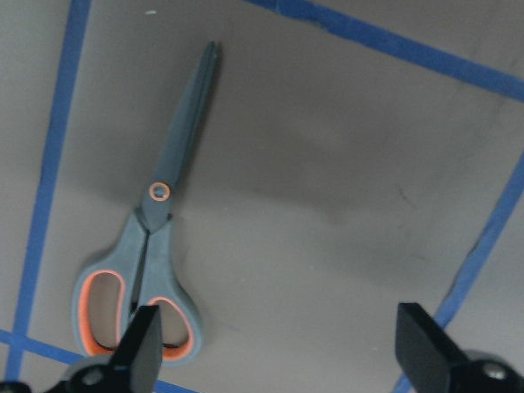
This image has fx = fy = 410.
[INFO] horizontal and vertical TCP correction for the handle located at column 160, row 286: Left by 5.9 cm, up by 0.3 cm
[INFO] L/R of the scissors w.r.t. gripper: Left
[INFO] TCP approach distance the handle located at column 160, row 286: 6.6 cm
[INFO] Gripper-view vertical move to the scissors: Up
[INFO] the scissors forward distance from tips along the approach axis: 6.4 cm
